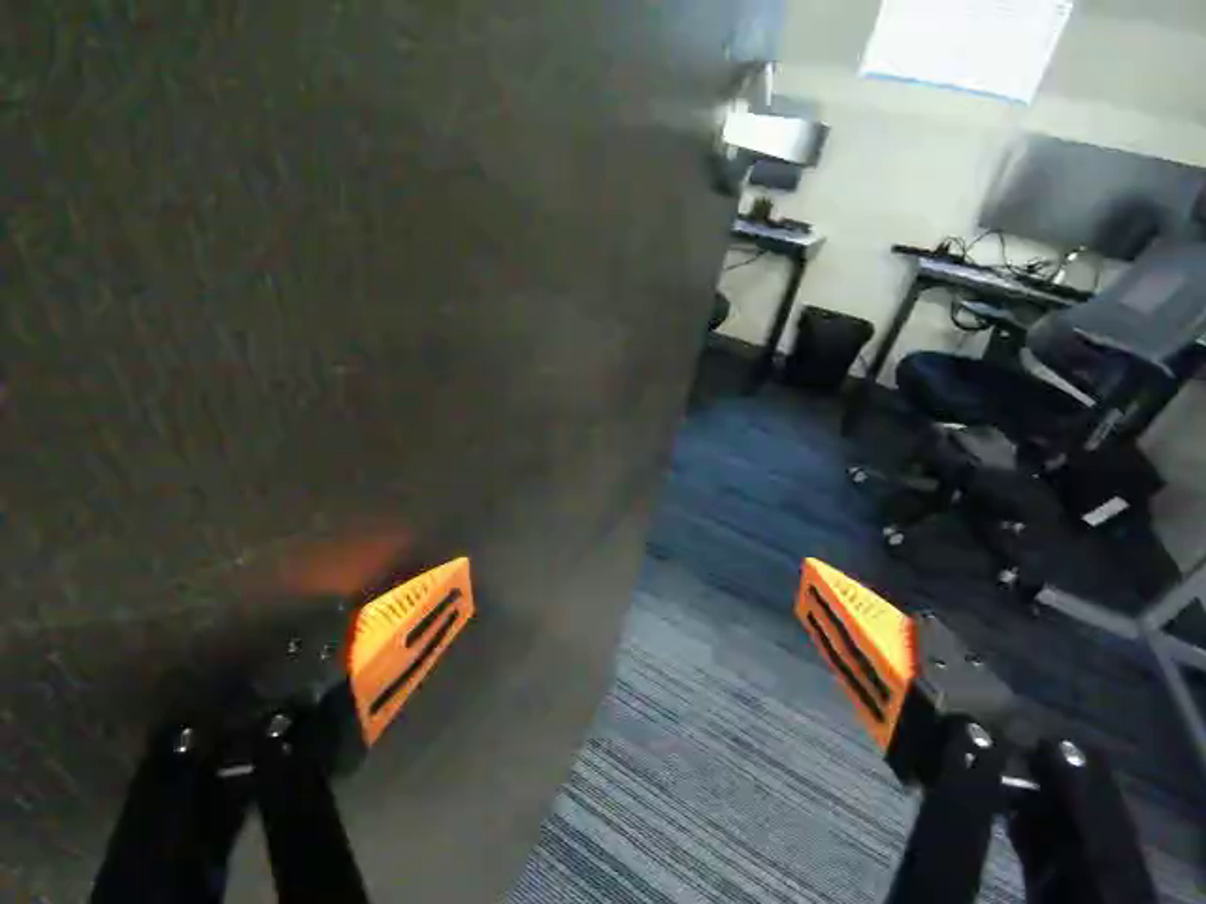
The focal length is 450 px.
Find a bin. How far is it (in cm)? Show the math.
Location: (824, 349)
Endpoints: (814, 391), (839, 314)
Size in the image = sqrt((839 - 814)^2 + (391 - 314)^2) = 81 px
Real size: about 41.9 cm
Distance from the camera = focal length * real size / size in the image = 450 * 41.9 / 81 = 232.8 cm
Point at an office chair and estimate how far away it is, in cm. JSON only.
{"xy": [1027, 396], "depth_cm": 134.3}
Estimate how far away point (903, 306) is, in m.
2.181
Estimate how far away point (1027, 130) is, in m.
1.812
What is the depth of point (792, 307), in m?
2.627
